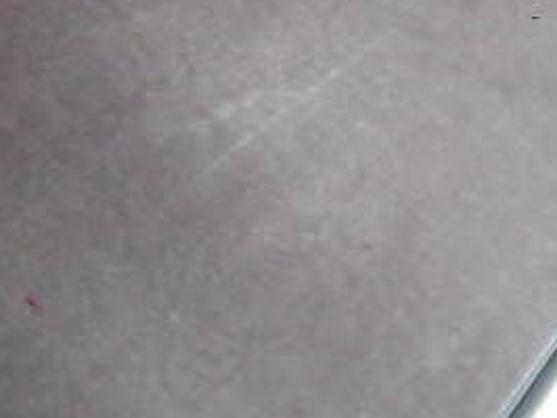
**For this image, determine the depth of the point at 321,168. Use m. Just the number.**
0.375

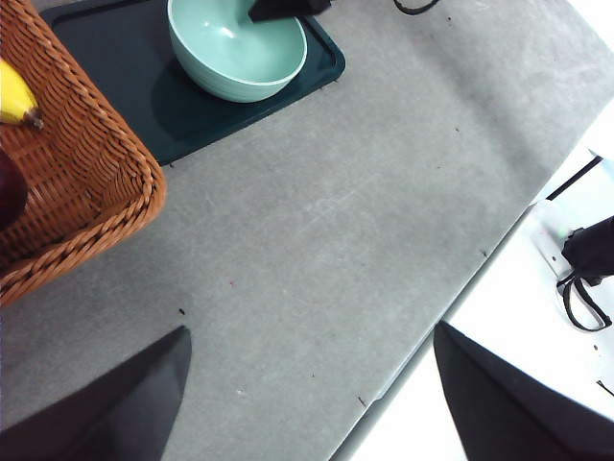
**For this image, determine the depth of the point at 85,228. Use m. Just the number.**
0.285

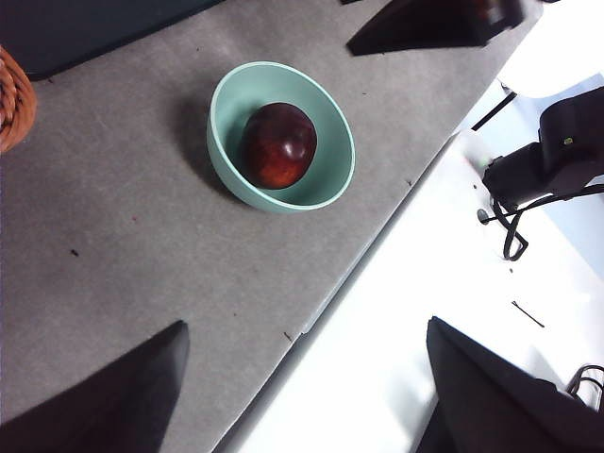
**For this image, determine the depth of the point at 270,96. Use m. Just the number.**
0.357

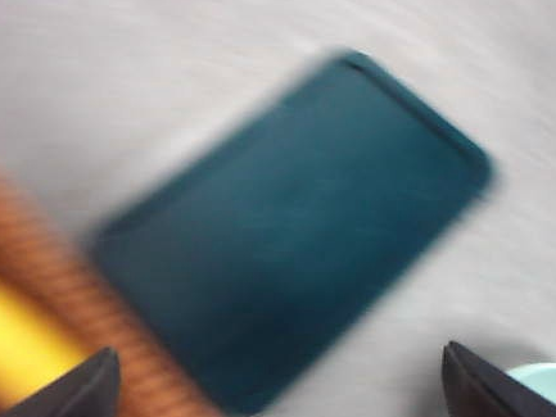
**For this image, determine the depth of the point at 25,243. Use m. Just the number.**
0.336

